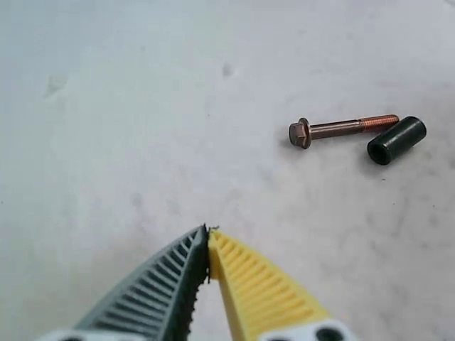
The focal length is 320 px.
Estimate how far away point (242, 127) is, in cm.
22.9
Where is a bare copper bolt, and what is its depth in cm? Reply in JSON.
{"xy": [302, 133], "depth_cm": 21.4}
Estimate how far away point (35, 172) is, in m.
0.224
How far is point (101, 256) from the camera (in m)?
0.192
